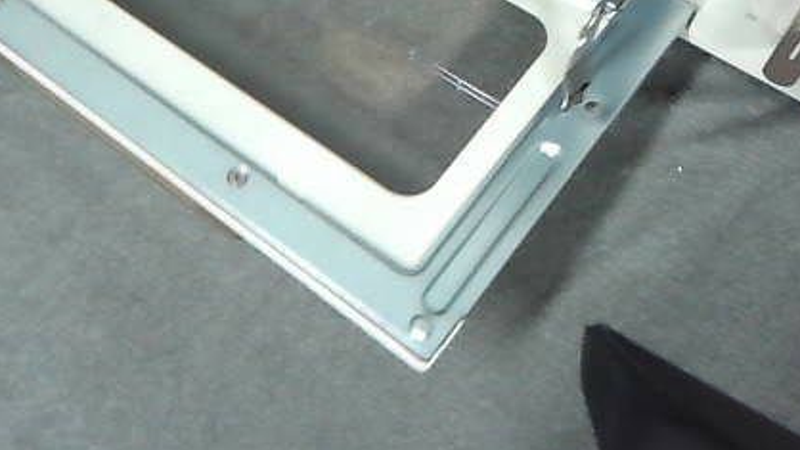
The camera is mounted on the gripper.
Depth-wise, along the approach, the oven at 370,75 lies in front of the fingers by 9.6 in.
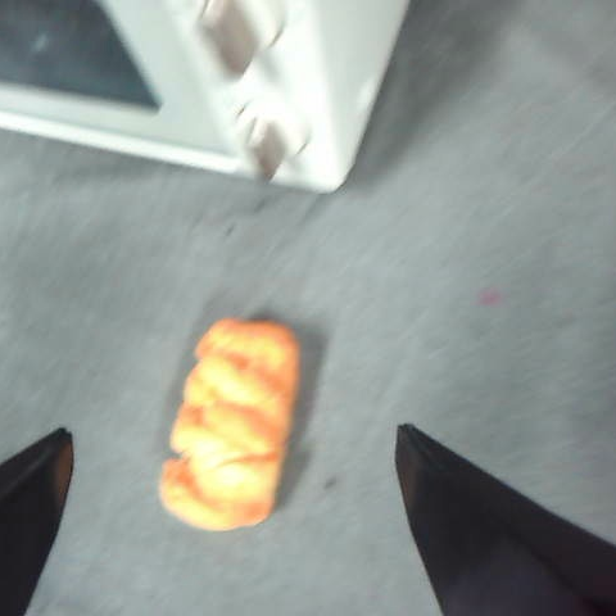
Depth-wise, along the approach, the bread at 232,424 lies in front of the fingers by 5.5 in.
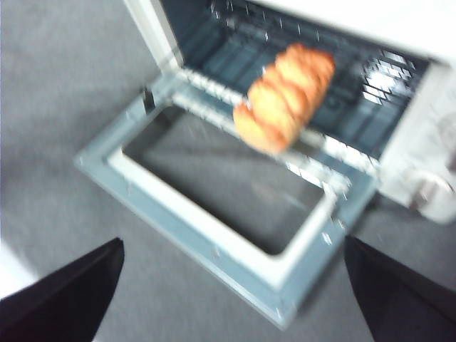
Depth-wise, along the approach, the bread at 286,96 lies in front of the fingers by 6.6 in.
